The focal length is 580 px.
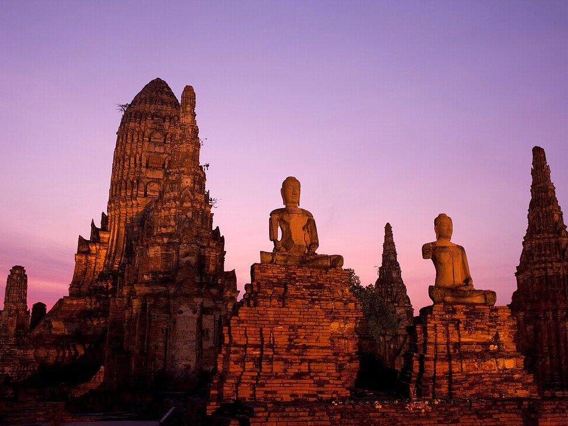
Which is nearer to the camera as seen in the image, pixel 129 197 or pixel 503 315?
pixel 503 315

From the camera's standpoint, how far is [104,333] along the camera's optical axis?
4207cm

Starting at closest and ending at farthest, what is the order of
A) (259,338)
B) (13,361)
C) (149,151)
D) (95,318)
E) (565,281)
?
(259,338) → (565,281) → (13,361) → (95,318) → (149,151)

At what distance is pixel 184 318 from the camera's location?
25.8 metres

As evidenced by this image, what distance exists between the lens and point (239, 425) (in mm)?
9551

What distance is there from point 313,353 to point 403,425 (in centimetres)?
226

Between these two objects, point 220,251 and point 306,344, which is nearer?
point 306,344

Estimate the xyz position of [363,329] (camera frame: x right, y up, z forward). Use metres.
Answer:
(3.30, -4.84, 23.88)

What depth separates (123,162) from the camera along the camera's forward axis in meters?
50.6

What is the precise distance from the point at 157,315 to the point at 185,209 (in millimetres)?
6058

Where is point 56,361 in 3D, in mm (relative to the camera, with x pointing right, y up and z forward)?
(-15309, -9988, 39372)

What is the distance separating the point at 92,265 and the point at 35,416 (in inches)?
1365

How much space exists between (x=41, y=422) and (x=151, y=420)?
4.06 metres

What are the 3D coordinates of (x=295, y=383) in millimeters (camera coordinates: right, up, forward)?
(216, -3329, 11310)

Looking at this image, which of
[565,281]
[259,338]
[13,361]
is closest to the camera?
[259,338]

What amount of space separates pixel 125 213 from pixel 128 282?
17.8 metres

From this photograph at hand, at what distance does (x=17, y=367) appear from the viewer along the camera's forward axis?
32.1 metres

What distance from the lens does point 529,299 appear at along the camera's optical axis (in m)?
27.9

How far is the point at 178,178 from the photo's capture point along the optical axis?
30781 mm

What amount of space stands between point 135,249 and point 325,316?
33.0 metres

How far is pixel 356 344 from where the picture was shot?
41.0 feet

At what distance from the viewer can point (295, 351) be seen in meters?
11.5
